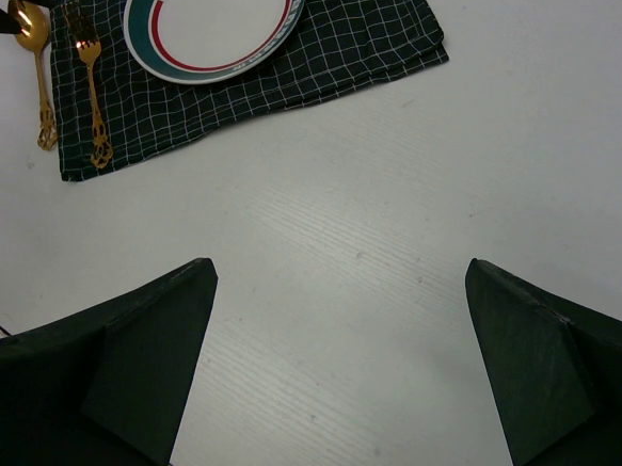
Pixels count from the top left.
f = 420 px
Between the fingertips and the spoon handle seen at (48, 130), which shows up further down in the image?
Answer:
the fingertips
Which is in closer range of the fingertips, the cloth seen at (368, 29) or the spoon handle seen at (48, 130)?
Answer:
the cloth
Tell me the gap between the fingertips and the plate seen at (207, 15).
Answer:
40.1 centimetres
